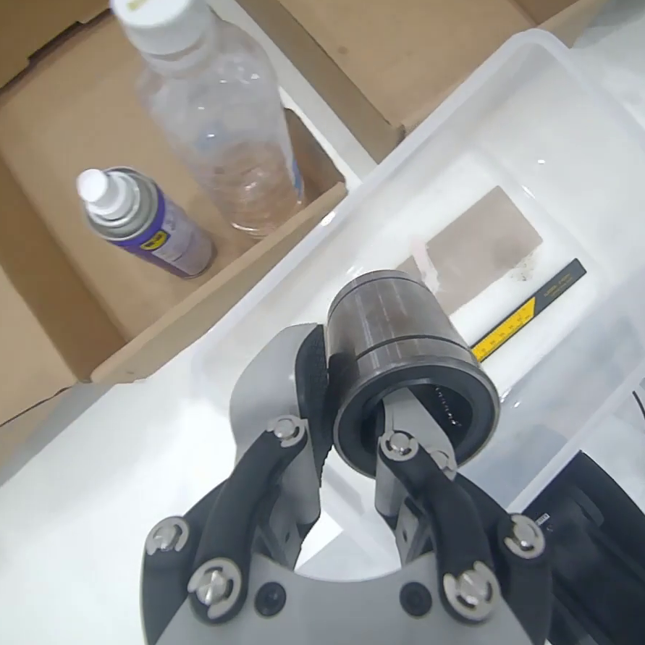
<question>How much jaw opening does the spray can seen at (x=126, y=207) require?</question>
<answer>I'd say 4.0 cm.</answer>
